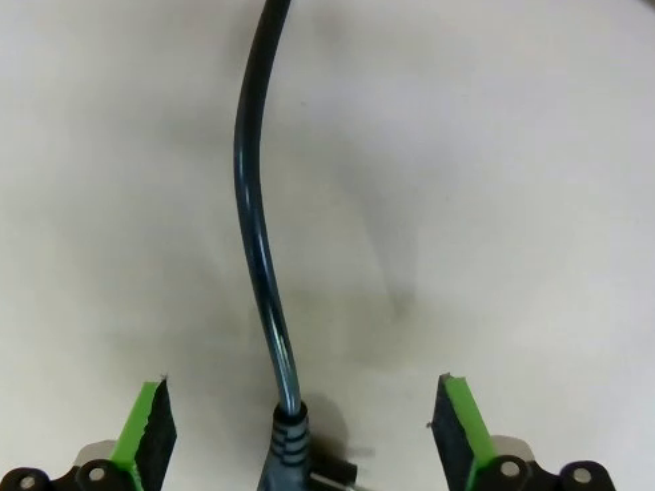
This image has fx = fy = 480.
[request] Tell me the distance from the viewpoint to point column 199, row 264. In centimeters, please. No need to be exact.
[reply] about 16 cm
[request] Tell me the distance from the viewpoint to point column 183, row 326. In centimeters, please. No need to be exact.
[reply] about 16 cm
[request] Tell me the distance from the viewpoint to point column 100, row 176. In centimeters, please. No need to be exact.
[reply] about 14 cm
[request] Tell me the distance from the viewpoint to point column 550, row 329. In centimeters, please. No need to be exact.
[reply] about 17 cm
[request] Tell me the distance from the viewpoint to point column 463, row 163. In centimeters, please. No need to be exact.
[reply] about 15 cm
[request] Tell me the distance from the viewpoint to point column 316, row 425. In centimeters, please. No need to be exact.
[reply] about 18 cm
